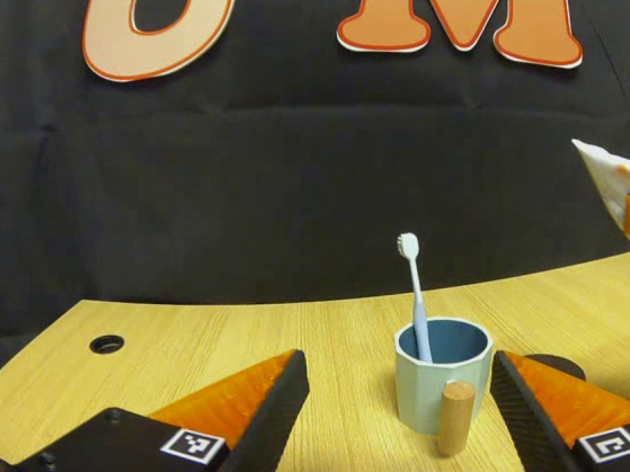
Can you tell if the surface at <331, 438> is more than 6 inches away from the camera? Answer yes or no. yes
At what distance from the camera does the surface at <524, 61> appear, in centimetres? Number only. 39
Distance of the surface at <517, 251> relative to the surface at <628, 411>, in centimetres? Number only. 53
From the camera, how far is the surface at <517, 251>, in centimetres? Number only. 53
